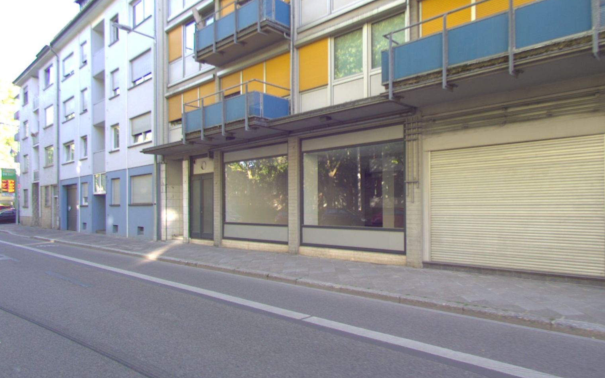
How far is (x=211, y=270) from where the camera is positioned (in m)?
10.5

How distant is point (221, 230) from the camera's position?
14481mm

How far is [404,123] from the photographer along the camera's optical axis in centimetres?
906

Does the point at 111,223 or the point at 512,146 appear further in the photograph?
the point at 111,223

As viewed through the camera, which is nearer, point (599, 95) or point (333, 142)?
point (599, 95)

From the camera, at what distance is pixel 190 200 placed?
16.0 m

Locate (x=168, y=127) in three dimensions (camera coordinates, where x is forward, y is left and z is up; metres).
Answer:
(17.51, 5.73, 2.54)

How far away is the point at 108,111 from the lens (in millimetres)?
22192

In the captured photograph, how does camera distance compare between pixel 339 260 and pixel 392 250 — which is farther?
pixel 339 260

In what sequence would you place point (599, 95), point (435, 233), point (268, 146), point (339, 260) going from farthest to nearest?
1. point (268, 146)
2. point (339, 260)
3. point (435, 233)
4. point (599, 95)

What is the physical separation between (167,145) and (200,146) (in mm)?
3853

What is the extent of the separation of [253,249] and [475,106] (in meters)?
8.09

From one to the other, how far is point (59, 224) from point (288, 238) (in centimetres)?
2313

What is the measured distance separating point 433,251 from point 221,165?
28.1 feet

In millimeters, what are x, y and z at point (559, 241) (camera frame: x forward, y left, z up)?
(6950, -4672, -919)

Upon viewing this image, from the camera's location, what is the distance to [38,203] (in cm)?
3415

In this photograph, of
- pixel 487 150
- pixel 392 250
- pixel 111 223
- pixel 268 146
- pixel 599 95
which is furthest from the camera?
pixel 111 223

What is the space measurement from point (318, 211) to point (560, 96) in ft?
23.2

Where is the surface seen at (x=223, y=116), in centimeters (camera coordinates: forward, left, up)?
(1188, 229, 206)

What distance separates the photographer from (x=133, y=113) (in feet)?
65.1

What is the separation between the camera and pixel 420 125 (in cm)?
887

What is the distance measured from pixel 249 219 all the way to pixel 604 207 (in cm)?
1140

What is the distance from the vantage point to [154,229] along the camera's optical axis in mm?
17306
